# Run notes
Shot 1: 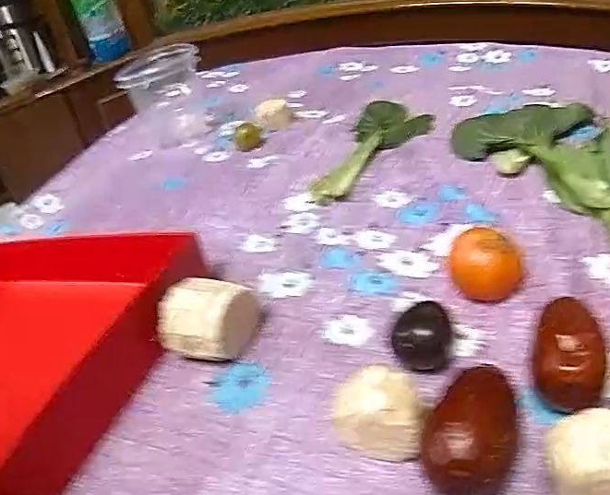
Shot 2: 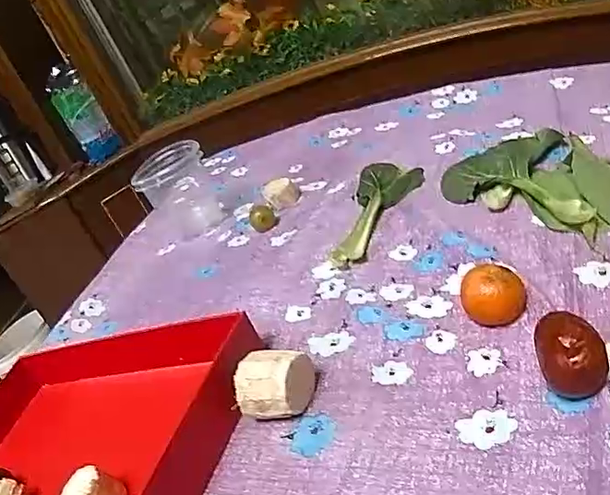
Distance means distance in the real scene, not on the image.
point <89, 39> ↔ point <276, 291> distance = 53.3 inches
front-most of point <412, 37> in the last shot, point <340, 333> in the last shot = Point <340, 333> in the last shot
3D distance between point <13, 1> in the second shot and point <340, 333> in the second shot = 67.9 inches
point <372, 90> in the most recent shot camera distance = 52.3 inches
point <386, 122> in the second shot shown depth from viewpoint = 25.9 inches
